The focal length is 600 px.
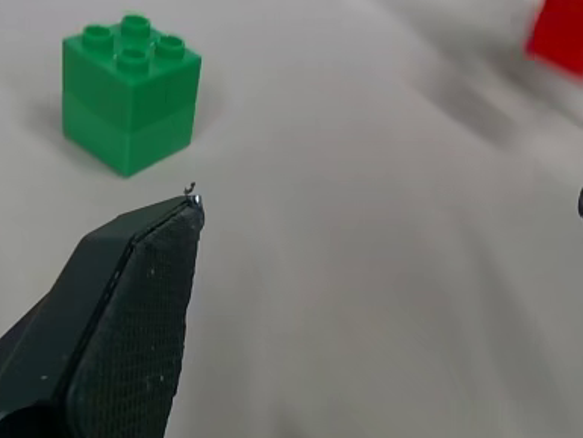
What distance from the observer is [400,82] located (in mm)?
310

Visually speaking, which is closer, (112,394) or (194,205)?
(112,394)

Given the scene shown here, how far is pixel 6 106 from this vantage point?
0.225 meters

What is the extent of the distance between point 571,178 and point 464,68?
0.099 m

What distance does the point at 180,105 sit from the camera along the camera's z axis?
0.209m

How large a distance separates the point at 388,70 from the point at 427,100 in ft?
0.098

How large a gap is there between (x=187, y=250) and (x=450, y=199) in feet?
0.558

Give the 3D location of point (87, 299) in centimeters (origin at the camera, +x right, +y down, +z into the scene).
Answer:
(-2.3, 0.9, 7.0)

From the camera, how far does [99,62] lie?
0.187 m

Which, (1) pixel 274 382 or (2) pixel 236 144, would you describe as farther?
(2) pixel 236 144

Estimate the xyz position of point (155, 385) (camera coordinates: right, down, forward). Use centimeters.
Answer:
(-1.8, 2.2, 8.1)

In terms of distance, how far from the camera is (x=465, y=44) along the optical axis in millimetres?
364

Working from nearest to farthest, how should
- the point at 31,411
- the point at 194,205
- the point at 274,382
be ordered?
the point at 31,411 → the point at 194,205 → the point at 274,382

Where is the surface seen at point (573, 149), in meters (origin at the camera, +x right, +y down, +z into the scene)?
(0.145, -0.036, 0.296)

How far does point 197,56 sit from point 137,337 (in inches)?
5.76

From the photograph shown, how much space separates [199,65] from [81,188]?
57mm

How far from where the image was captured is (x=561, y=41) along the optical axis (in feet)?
0.779

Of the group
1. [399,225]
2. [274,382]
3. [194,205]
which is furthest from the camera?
[399,225]

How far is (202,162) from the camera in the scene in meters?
0.229

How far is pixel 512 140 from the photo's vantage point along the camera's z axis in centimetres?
29.0

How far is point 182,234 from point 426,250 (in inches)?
5.49

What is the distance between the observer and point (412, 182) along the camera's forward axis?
248mm

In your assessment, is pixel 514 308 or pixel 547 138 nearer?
pixel 514 308
